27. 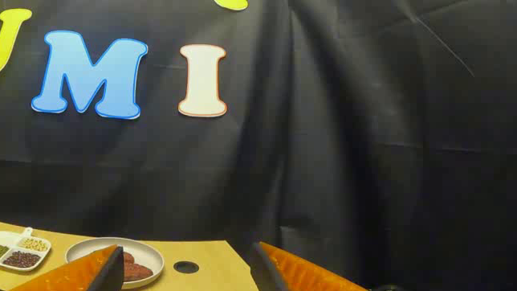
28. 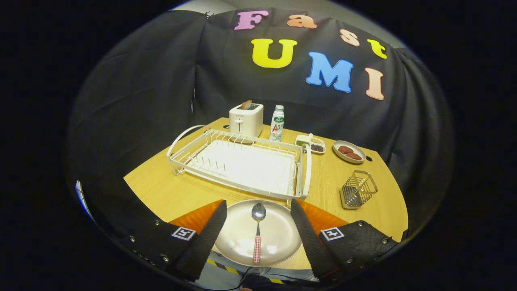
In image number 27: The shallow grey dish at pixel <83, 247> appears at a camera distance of 0.414 meters.
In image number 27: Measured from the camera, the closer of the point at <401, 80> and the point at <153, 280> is the point at <153, 280>.
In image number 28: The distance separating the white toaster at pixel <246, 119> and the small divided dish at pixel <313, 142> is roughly 0.371 meters.
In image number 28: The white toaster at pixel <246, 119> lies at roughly 0.523 meters from the camera.
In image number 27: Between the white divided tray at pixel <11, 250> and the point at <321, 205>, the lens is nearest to the white divided tray at pixel <11, 250>.
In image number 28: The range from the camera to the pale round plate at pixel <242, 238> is 0.215 meters.
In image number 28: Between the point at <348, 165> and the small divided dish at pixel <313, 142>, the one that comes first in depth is the point at <348, 165>.
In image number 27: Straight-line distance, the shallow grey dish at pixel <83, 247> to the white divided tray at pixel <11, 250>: 0.162 meters.
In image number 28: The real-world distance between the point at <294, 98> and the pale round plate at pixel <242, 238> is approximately 0.919 meters.
